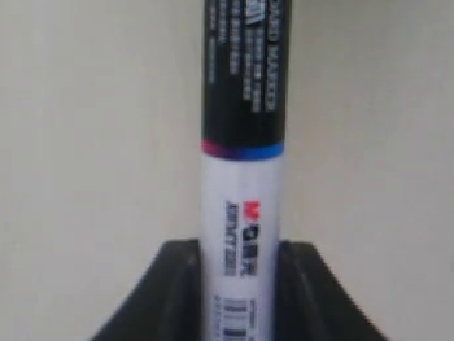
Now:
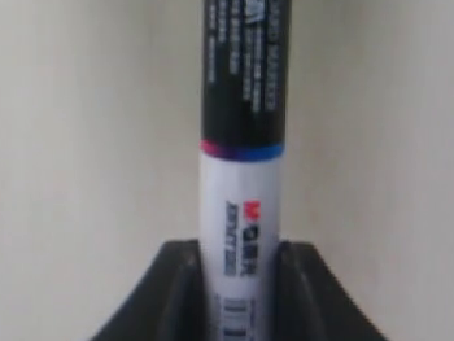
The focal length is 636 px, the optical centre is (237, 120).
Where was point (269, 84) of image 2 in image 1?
moved
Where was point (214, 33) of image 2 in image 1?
moved
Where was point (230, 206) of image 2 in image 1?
moved
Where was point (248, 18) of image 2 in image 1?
moved
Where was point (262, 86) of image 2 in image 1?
moved
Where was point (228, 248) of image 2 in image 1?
moved
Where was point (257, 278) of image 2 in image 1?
moved
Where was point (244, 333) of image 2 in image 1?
moved
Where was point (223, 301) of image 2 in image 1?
moved
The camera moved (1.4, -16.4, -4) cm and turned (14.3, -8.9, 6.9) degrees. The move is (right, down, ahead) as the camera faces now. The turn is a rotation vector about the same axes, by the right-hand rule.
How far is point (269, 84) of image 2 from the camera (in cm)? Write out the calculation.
Match in image 1: it moved, so can't triangulate
Depth ≈ 9.7 cm
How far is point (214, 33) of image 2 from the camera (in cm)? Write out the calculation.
Match in image 1: it moved, so can't triangulate
Depth ≈ 9.6 cm
